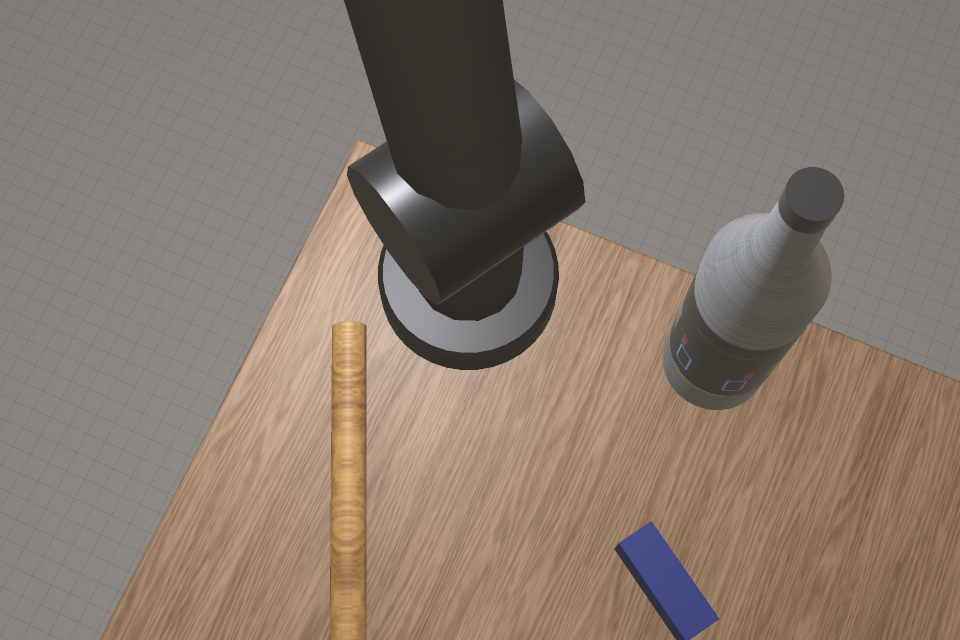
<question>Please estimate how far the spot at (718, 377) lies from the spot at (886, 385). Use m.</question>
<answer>Roughly 0.160 m in a straight line.</answer>
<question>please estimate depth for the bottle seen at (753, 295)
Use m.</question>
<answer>0.737 m from the camera.</answer>
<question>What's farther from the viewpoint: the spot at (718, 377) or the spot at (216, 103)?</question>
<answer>I'd go with the spot at (216, 103).</answer>
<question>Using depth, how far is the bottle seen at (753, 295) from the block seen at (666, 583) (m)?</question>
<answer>Around 0.231 m.</answer>
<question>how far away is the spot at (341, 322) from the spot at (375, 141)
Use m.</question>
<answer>I get 0.860 m.</answer>
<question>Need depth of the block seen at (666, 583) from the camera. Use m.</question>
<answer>The camera is 0.863 m from the block seen at (666, 583).</answer>
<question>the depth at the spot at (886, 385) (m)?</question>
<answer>Estimated at 0.937 m.</answer>
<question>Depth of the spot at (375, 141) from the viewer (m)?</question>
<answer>It's 1.750 m away.</answer>
